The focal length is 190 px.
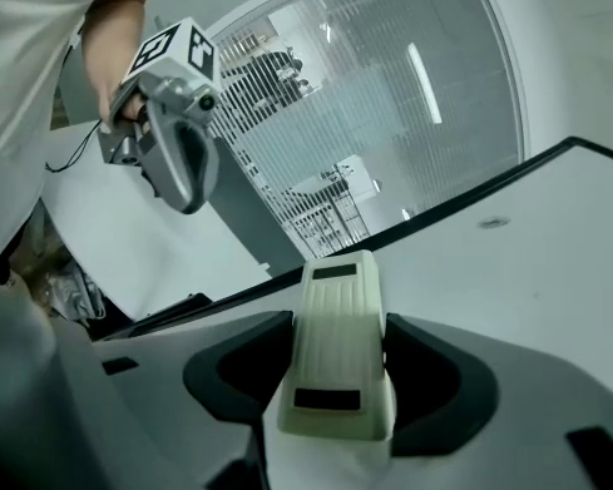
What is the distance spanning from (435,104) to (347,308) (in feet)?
3.052

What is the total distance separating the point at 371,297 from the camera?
3.95 inches

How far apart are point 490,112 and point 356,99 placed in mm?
683

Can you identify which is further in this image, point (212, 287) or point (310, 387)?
point (212, 287)

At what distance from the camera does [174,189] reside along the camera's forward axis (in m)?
0.135

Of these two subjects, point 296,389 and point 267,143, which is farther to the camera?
point 267,143

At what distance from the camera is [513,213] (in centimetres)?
10.0

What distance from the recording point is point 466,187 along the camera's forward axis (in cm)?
73.5

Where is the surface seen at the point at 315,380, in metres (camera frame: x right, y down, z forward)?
(0.002, 0.068, 0.086)

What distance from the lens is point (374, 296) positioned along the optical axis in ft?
0.330

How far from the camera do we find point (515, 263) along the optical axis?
0.267 feet

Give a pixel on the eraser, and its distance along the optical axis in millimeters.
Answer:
(340, 344), 94 millimeters

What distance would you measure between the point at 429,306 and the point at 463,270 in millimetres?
38

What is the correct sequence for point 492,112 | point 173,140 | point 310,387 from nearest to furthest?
point 310,387, point 173,140, point 492,112

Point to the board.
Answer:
(592, 280)

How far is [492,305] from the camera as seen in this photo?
0.081m

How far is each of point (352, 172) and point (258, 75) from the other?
22.43 inches

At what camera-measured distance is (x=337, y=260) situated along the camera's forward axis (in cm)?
11.6

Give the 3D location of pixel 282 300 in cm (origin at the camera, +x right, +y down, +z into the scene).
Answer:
(-2.6, 5.8, 20.0)
